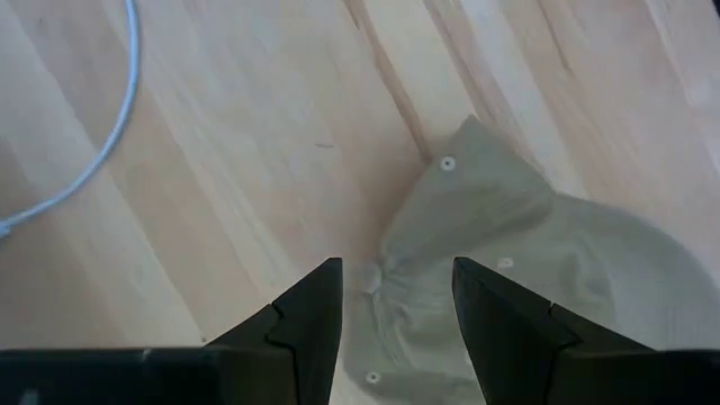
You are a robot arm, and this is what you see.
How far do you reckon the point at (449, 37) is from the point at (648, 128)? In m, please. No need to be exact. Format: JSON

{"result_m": 0.16}

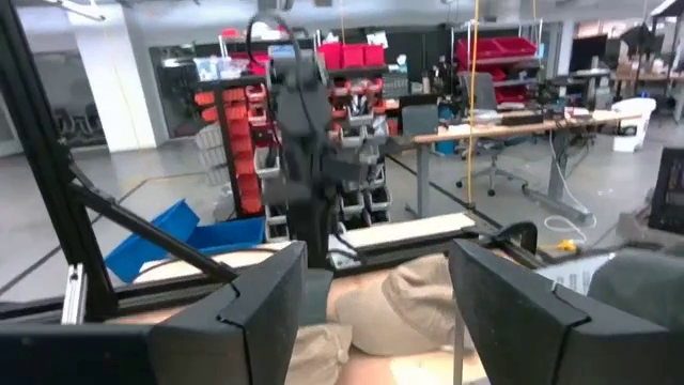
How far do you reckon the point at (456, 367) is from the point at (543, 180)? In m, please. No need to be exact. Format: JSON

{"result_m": 3.76}

